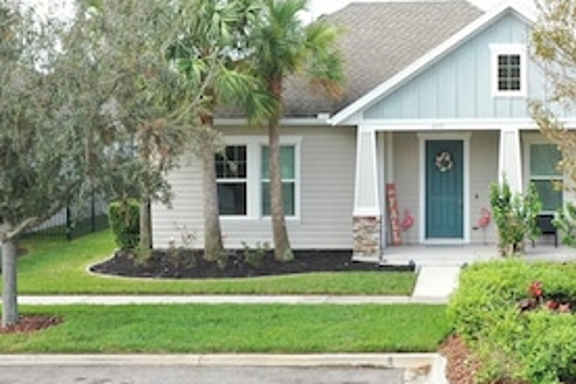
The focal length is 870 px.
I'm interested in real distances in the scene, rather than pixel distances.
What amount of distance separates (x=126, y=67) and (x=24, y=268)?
8.33 meters

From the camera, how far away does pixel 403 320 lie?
11946 millimetres

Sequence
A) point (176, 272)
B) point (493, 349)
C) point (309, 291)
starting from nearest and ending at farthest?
point (493, 349), point (309, 291), point (176, 272)

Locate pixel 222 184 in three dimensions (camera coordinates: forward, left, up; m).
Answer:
(19.87, 1.43, 0.17)

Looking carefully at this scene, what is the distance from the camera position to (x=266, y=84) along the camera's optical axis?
16821 millimetres

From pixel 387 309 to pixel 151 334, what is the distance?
3.37 m

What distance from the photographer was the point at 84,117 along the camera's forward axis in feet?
38.8

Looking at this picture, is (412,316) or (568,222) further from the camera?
(568,222)

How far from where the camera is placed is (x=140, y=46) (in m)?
12.1

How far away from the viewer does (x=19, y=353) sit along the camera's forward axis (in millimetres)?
11430

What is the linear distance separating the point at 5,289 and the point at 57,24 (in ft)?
12.4

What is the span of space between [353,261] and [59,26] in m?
7.80

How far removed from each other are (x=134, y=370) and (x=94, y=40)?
436 cm

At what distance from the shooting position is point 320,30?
16.9 meters

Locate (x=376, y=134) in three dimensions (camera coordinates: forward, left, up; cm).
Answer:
(1850, -190, 123)

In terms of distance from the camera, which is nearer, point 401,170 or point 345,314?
point 345,314

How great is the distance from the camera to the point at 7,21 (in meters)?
11.8

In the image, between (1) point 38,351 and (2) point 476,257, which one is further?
(2) point 476,257

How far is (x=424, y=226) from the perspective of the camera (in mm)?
19757

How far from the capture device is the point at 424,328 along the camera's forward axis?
37.4 feet

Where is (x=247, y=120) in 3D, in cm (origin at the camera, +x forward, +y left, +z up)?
(1803, 80, 148)

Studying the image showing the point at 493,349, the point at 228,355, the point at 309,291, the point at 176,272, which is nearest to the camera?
the point at 493,349

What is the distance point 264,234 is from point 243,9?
542cm
